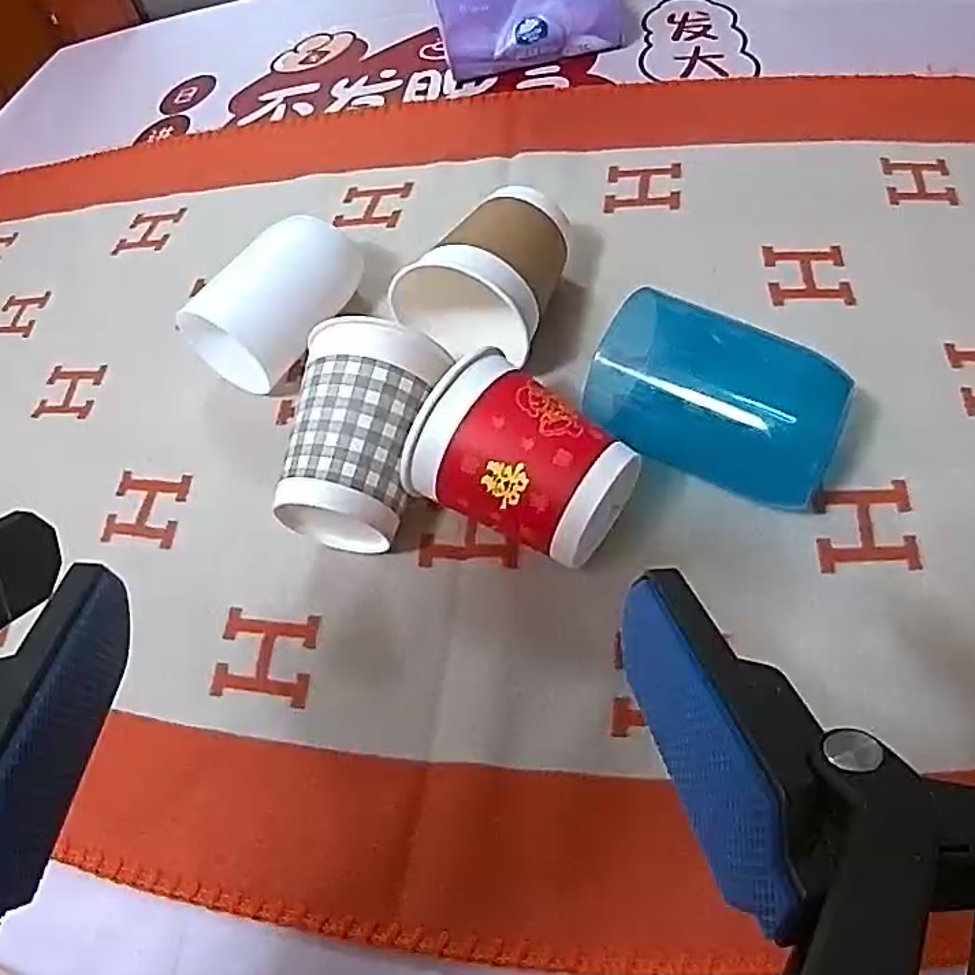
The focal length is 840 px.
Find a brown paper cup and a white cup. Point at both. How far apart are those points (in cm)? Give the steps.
Brown paper cup: pixel (486, 283), depth ≈ 38.1 cm
White cup: pixel (296, 278), depth ≈ 45.2 cm
Offset in the image plane ≈ 9.4 cm
Depth offset = 45.2 - 38.1 = 7.1 cm
Straight-line distance = √(offset in the image plane² + depth offset²) = √(9.4² + 7.1²) = 11.8 cm
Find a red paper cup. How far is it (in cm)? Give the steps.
Location: (501, 450)
Edges: (428, 403), (609, 527)
Apparent span = √((609 - 428)² + (527 - 403)²) = 219 px
Real span ≈ 8.7 cm
Depth = focal length · real span / apparent span = 840 · 8.7 / 219 = 33.4 cm
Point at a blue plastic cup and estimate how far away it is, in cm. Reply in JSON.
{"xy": [706, 394], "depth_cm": 32.1}
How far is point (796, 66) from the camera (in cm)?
53.4
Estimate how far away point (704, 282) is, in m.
0.43
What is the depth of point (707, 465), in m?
0.33
